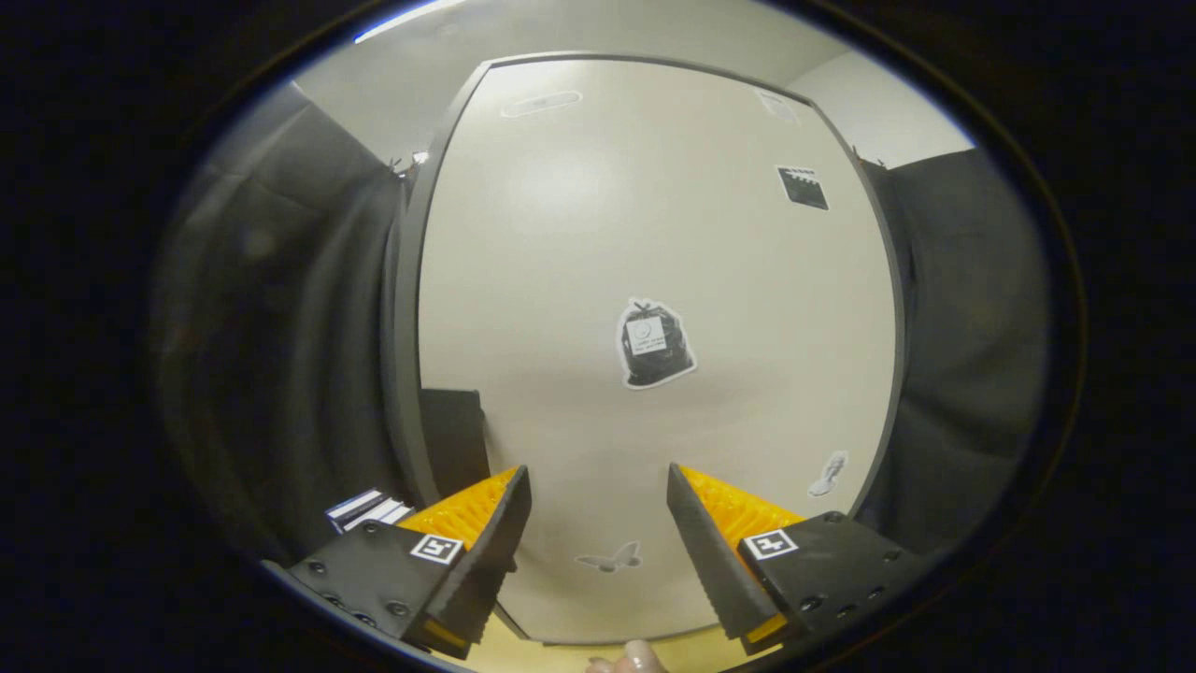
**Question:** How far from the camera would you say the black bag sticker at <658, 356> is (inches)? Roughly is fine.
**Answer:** 5

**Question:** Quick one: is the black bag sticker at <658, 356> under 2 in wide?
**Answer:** yes

